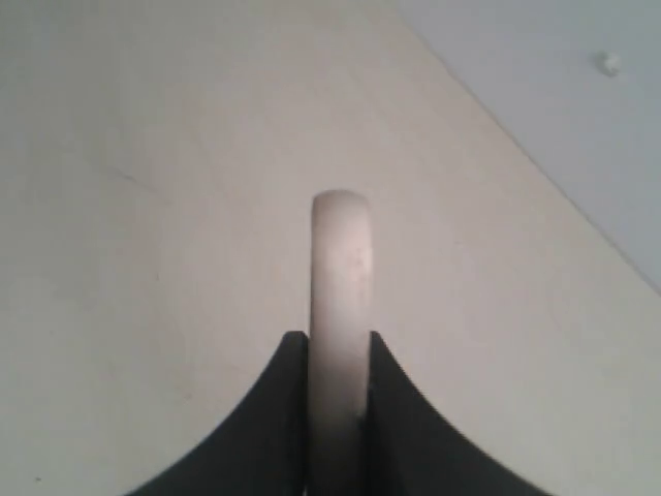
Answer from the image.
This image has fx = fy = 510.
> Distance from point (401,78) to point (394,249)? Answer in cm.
21.8 centimeters.
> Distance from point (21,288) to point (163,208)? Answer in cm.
12.7 centimeters.
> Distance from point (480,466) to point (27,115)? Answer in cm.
56.5 centimeters.
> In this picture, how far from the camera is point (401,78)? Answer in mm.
559 millimeters.
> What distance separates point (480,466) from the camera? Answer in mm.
68 millimeters.
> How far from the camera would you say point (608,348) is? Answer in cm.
40.2 centimeters.
